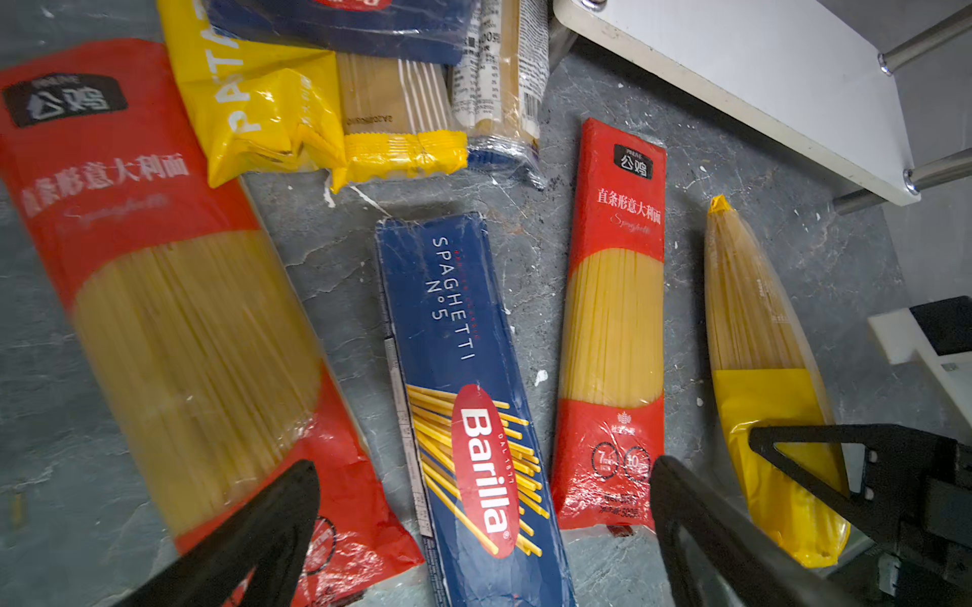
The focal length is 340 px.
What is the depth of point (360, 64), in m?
0.207
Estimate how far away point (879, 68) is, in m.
0.432
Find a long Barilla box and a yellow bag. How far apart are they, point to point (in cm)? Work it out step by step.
Long Barilla box: pixel (481, 487), depth ~ 17.8 cm
Yellow bag: pixel (261, 93), depth ~ 16.7 cm
Offset across the image ~ 21.6 cm
Depth offset = 17.8 - 16.7 = 1.1 cm
Straight-line distance = sqrt(offset across the image**2 + depth offset**2) = sqrt(21.6**2 + 1.1**2) = 21.6 cm
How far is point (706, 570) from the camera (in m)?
0.080
